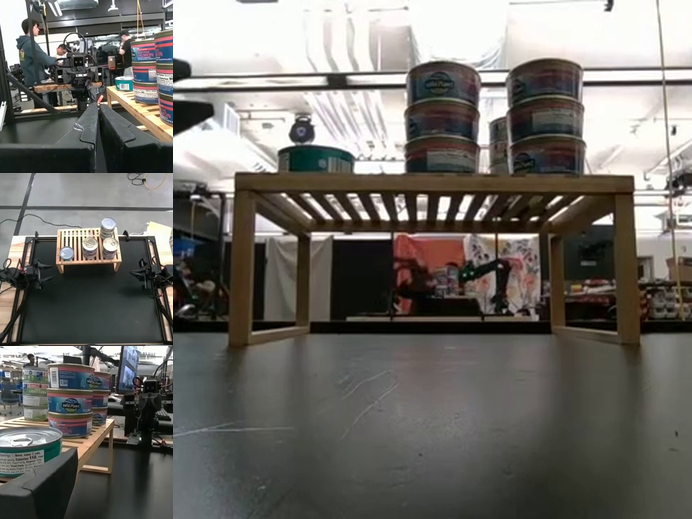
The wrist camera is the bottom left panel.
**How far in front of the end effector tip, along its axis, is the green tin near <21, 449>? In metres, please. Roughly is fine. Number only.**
0.05

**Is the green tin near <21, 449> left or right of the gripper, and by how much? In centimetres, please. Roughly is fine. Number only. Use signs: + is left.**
+10

